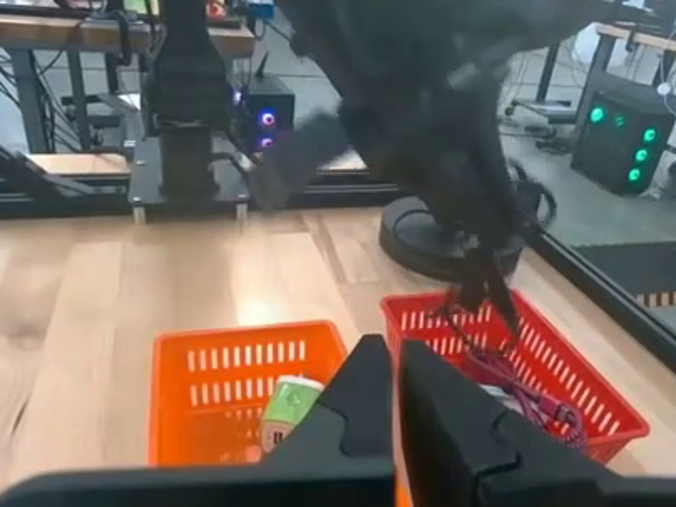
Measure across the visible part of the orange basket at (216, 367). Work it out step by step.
True size: about 7.4 cm
Edge pixels: (240, 327), (251, 446)
Size in pixels = sqrt((251 - 240)^2 + (446 - 327)^2) = 120 px
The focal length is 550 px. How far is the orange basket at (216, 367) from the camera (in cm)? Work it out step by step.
Depth = focal length * true size / size in pixels = 550 * 7.4 / 120 = 33.9 cm
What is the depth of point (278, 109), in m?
2.60
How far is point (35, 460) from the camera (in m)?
0.31
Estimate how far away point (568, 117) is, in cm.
400.8
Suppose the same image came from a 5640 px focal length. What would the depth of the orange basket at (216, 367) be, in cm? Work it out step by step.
Depth = focal length * true size / size in pixels = 5640 * 7.4 / 120 = 347.8 cm
